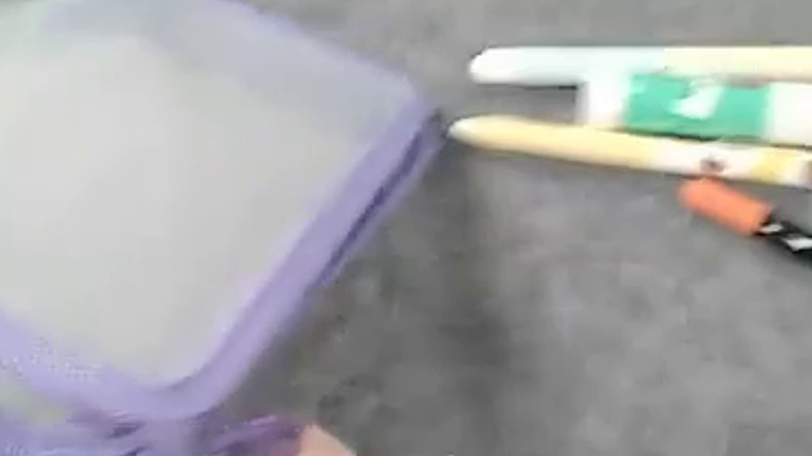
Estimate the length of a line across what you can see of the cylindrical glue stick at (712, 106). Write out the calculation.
True size: about 1.8 cm
Edge pixels: (710, 138), (714, 81)
Size in pixels = sqrt((714 - 710)^2 + (138 - 81)^2) = 57 px
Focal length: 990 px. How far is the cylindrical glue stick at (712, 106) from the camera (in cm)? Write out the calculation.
Distance from the camera = focal length * true size / size in pixels = 990 * 1.8 / 57 = 31.3 cm
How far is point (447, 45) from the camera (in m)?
0.36
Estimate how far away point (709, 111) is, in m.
0.33
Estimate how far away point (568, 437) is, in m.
0.31
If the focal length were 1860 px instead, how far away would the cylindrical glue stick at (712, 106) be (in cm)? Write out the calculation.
Distance from the camera = focal length * true size / size in pixels = 1860 * 1.8 / 57 = 58.7 cm
